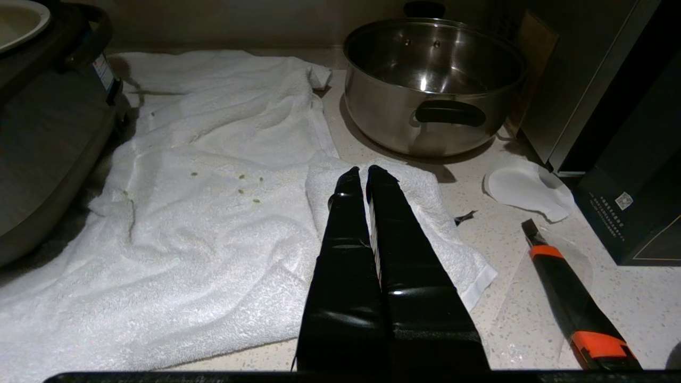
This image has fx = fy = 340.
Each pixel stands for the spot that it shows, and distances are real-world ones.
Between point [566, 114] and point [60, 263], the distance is 56.9 centimeters.
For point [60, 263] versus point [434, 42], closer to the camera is point [60, 263].
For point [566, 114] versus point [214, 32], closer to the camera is point [566, 114].
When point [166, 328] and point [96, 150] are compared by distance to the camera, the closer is point [166, 328].
